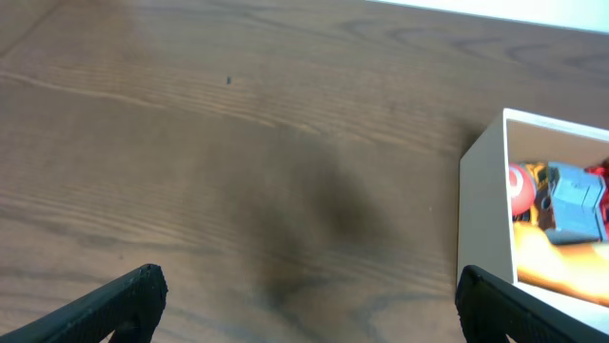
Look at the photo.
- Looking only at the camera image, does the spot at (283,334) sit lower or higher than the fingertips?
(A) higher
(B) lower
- (B)
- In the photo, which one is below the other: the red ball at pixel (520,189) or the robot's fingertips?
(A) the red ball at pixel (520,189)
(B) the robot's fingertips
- (B)
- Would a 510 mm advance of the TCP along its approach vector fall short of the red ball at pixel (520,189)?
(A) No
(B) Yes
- (A)
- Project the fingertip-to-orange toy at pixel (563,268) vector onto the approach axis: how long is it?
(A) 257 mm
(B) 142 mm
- (B)
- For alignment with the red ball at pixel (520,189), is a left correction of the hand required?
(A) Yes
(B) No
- (B)
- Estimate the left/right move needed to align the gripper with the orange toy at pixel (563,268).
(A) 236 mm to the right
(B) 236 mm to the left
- (A)
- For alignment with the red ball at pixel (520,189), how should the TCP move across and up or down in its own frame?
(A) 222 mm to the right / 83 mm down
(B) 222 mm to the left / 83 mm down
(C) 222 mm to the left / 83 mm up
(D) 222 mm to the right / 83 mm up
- (A)
